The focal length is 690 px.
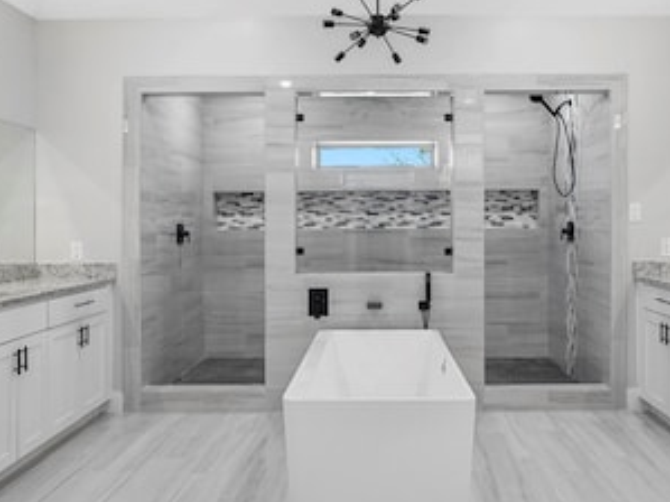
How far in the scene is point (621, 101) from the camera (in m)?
4.57

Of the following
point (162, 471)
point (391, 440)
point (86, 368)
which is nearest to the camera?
point (391, 440)

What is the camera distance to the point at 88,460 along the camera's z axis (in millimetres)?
3946

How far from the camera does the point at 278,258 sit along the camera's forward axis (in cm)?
480

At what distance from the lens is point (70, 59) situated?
15.8 ft

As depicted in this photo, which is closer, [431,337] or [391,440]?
[391,440]

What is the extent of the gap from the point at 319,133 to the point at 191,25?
1.15 metres

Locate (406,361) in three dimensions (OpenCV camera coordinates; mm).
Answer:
(458, 683, 4301)

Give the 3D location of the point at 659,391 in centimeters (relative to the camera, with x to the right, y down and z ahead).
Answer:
(205, 88, 425)

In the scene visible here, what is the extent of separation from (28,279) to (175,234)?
1.23m

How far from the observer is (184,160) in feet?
19.3

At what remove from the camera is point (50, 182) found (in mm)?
4870

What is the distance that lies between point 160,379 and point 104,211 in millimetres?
1361

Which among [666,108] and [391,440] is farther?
[666,108]

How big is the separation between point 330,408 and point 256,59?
9.19ft

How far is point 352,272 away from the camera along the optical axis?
16.1 ft

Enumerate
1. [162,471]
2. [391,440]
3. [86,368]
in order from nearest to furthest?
[391,440] → [162,471] → [86,368]

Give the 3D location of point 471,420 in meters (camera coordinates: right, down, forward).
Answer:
(0.57, 0.69, 2.82)

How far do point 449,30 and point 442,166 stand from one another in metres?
0.95

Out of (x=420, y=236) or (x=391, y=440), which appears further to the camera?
(x=420, y=236)

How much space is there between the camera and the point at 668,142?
4568 millimetres

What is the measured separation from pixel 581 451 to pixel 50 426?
9.71 feet

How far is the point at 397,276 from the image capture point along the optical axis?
4.77 metres
